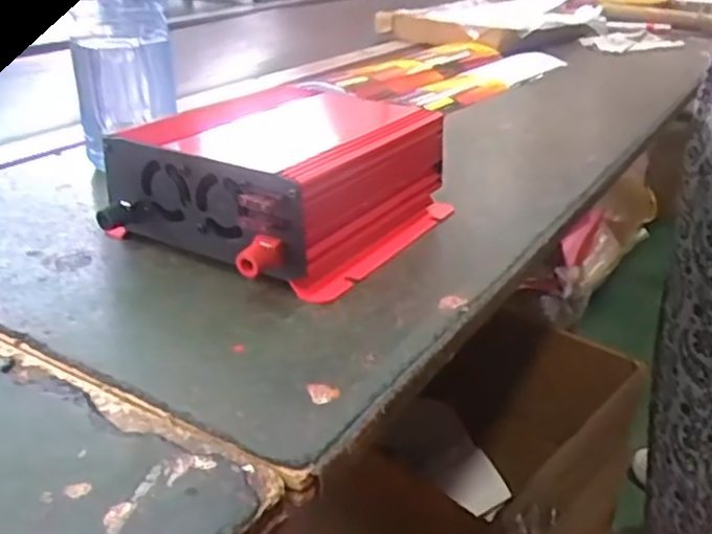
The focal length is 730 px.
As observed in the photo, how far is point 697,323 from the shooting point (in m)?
0.831

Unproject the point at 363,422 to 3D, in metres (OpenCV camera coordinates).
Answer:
(0.003, 0.064, 0.302)

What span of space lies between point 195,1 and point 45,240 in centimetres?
97.2

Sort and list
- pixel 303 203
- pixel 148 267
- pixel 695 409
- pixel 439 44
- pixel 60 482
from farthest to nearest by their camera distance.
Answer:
pixel 439 44 → pixel 695 409 → pixel 148 267 → pixel 303 203 → pixel 60 482

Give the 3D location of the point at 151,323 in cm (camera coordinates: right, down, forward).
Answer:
(-10.0, 2.7, 36.0)

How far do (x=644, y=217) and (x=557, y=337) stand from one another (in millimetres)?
636

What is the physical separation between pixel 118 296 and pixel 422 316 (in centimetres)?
15.8

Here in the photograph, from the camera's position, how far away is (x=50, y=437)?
11.04 inches

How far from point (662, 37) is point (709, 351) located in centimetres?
53.6

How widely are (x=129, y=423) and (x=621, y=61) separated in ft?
2.972

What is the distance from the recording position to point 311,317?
37.5 cm

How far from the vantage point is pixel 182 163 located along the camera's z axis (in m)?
0.392

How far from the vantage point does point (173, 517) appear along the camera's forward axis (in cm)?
25.0

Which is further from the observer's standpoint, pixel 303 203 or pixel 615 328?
pixel 615 328

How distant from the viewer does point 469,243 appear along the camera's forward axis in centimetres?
46.9

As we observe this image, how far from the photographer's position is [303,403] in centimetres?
30.9

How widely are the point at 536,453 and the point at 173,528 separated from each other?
0.769m

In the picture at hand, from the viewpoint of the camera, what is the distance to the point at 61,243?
434 mm

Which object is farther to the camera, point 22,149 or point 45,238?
point 22,149

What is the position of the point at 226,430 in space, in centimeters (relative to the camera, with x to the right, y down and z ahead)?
(-5.1, 6.5, 29.2)

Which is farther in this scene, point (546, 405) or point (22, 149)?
point (546, 405)

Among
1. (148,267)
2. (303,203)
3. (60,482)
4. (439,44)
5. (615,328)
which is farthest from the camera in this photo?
(615,328)

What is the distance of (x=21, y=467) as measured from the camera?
0.265 m
